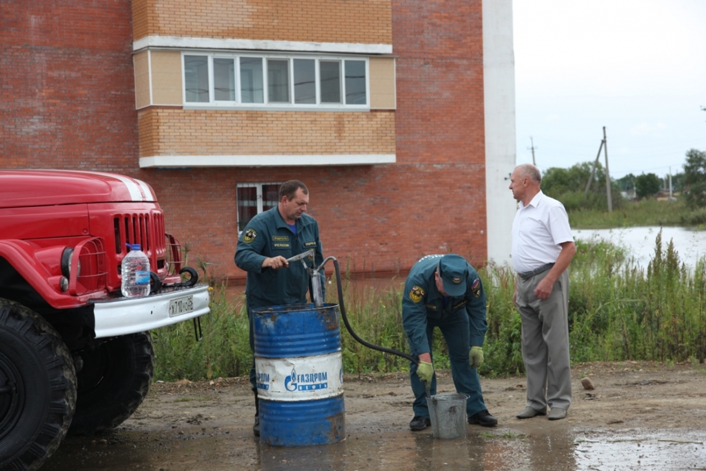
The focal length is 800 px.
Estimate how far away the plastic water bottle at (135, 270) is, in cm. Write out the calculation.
Opposite edges: (135, 243), (135, 297)
Physical span ~ 34.0 cm
Apparent span = 297 - 243 = 54 px
Depth = focal length * physical span / apparent span = 800 * 34.0 / 54 = 503.7 cm
